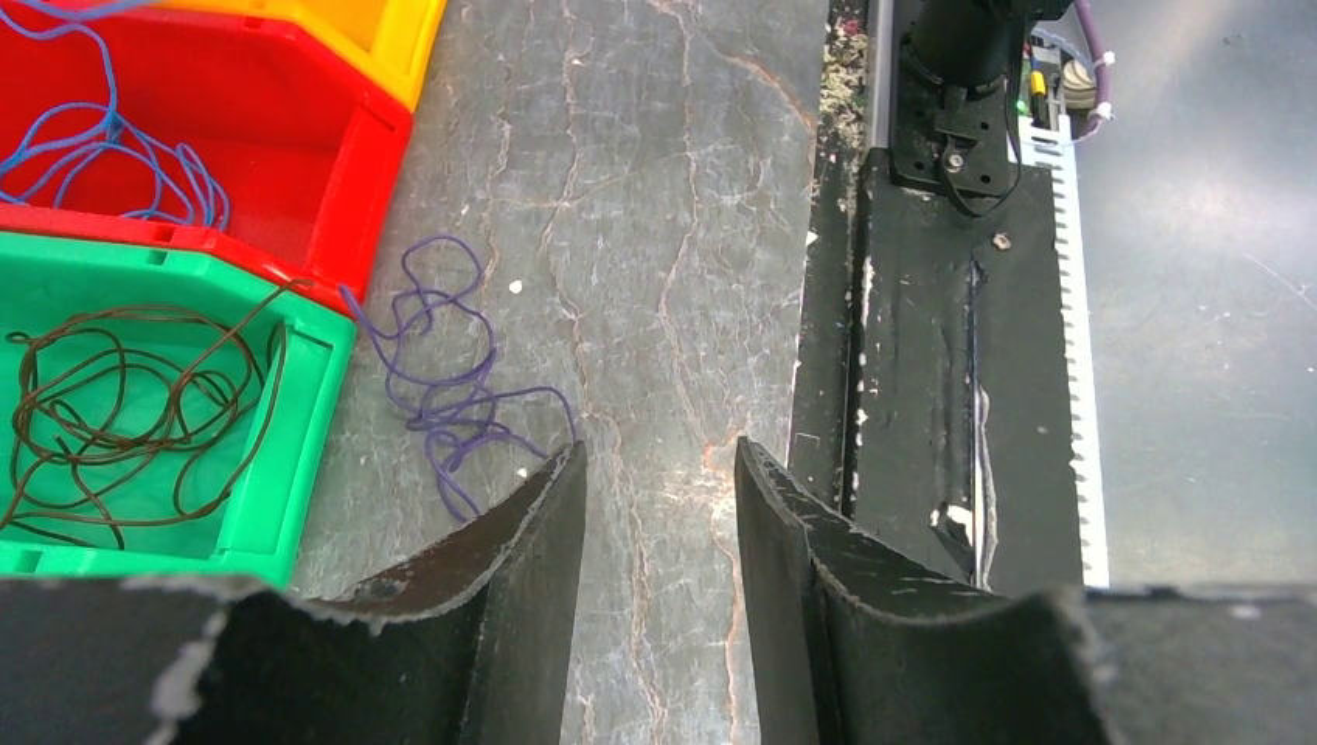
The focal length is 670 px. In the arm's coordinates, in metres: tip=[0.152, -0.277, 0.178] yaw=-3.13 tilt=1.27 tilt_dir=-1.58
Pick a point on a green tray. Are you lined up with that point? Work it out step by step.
Green tray: pixel (70, 278)
Where the gripper would land, going straight down: (645, 558)
Offset right in the picture ≈ -0.227 m
Offset up in the picture ≈ 0.096 m
Picture right, in the arm's axes = (cos(yaw), sin(yaw)) = (cos(-3.13), sin(-3.13)) = (-1.000, -0.012)
Picture up, in the arm's axes = (-sin(yaw), cos(yaw)) = (0.012, -1.000)
Move = offset right · picture right + offset up · picture up = -0.227 · (-1.000, -0.012) + 0.096 · (0.012, -1.000) = (0.228, -0.093) m
Goal = tip + move = (0.152, -0.277) + (0.228, -0.093) = (0.380, -0.370) m
Length of the move = √(0.228² + (-0.093)²) = 0.246 m
Lined up (within 0.02 m)? 0.246 ≥ 0.02, so no
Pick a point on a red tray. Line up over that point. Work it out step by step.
Red tray: pixel (235, 86)
Where the gripper would land, going straight down: (645, 558)
Offset right in the picture ≈ -0.204 m
Offset up in the picture ≈ 0.217 m
Picture right, in the arm's axes = (cos(yaw), sin(yaw)) = (cos(-3.13), sin(-3.13)) = (-1.000, -0.012)
Picture up, in the arm's axes = (-sin(yaw), cos(yaw)) = (0.012, -1.000)
Move = offset right · picture right + offset up · picture up = -0.204 · (-1.000, -0.012) + 0.217 · (0.012, -1.000) = (0.207, -0.215) m
Goal = tip + move = (0.152, -0.277) + (0.207, -0.215) = (0.359, -0.492) m
Length of the move = √(0.207² + (-0.215)²) = 0.298 m
Lined up before moving (within 0.02 m)? 0.298 ≥ 0.02, so no
